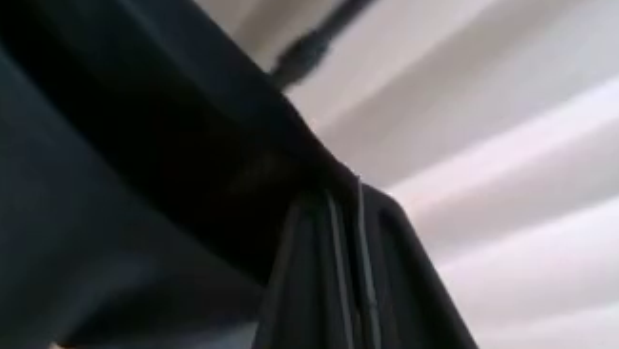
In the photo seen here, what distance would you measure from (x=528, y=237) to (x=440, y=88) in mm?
242

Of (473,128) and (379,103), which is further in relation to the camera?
(379,103)

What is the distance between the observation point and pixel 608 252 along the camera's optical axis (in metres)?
0.84

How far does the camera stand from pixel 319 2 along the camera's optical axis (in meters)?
0.77

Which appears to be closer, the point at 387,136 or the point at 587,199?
the point at 587,199

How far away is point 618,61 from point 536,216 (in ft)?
0.88

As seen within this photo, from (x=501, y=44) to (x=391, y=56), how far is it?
158 mm

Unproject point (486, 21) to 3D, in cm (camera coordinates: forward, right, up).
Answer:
(74.8, 20.7, 17.6)

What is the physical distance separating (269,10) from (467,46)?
267mm

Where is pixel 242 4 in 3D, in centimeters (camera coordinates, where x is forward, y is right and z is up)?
(87.3, -9.0, 22.9)

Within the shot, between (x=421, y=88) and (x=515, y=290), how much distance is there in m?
0.39

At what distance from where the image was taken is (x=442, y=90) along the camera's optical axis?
2.674ft

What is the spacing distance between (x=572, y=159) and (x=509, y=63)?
0.15 metres

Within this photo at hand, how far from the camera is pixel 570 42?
66.9cm

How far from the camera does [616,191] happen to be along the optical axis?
0.75 m

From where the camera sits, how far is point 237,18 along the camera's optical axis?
902 mm

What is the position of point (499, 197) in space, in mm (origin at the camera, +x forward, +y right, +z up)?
(884, 269, -33)

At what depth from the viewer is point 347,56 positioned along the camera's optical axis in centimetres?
83.0

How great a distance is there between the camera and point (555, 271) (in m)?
0.92

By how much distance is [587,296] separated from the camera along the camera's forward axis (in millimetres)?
924
